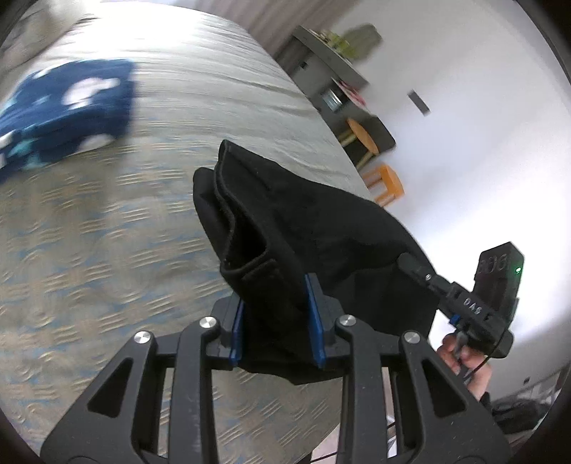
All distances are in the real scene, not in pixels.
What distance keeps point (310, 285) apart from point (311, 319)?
20mm

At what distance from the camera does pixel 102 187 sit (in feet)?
0.724

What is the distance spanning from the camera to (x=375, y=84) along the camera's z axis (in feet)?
5.229

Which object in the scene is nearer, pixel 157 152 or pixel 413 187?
pixel 157 152

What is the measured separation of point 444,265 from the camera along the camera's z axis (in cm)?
147.0

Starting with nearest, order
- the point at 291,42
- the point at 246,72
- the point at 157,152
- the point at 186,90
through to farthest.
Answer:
the point at 157,152 → the point at 186,90 → the point at 246,72 → the point at 291,42

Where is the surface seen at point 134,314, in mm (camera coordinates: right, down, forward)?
(-156, 97, 191)

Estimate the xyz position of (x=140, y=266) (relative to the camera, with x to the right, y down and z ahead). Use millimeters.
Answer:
(-159, 47, 219)

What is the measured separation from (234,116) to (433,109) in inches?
71.25

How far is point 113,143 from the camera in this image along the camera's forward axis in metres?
0.248

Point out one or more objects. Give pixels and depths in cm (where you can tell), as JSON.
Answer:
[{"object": "grey shelf", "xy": [332, 71]}, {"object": "bed", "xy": [107, 221], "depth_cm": 21.2}]

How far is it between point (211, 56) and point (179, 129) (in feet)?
1.325

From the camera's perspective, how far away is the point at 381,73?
1521 millimetres

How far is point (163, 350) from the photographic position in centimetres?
6.4

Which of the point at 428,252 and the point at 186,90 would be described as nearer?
the point at 186,90

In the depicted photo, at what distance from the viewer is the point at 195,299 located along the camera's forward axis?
0.240 m

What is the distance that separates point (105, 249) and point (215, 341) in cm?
21.7

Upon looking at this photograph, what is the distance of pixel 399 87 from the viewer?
1448mm
